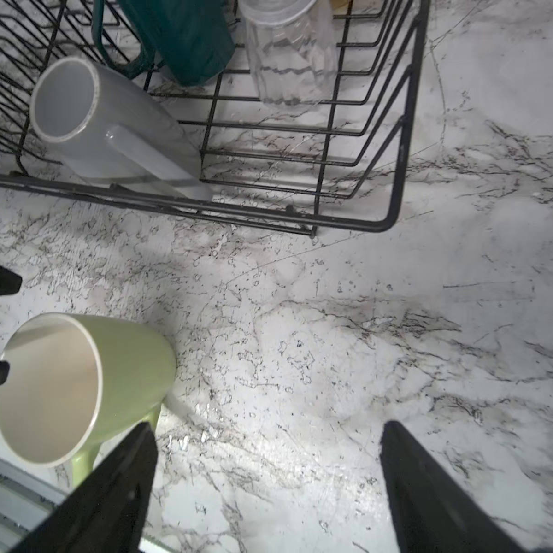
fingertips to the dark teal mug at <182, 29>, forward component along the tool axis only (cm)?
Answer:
21.9
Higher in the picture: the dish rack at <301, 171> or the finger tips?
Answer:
The dish rack at <301, 171>
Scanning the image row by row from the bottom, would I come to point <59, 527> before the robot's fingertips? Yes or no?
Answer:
Yes
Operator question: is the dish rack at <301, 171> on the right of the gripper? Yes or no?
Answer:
Yes
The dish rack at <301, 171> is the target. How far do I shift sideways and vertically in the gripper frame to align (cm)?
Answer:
right by 2.9, then up by 3.5
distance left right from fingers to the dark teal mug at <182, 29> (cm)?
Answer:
left by 6.6
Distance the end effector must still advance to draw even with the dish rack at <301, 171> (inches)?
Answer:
9.0
